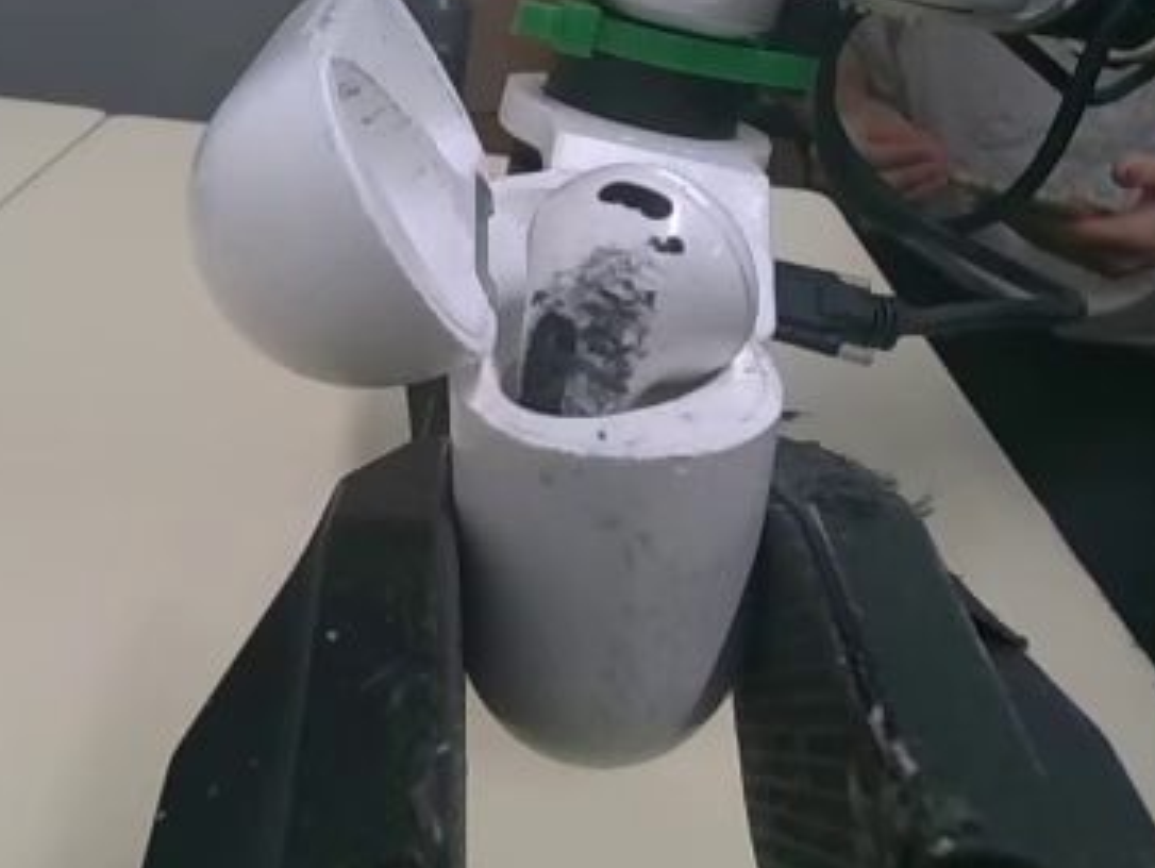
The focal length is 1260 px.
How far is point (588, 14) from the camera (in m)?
0.283
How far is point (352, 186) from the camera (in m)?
0.070
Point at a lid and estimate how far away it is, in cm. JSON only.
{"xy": [336, 177], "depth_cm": 7.0}
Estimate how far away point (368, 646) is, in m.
0.065
